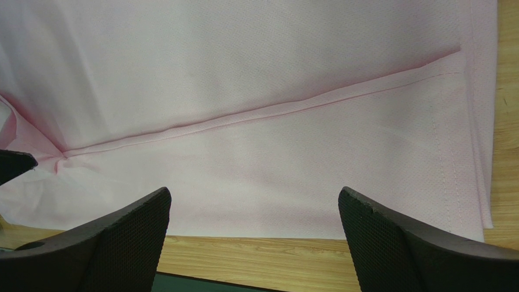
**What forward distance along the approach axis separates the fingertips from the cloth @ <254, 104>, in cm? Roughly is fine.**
approx. 9 centimeters

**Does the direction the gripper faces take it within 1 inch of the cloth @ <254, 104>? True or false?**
true

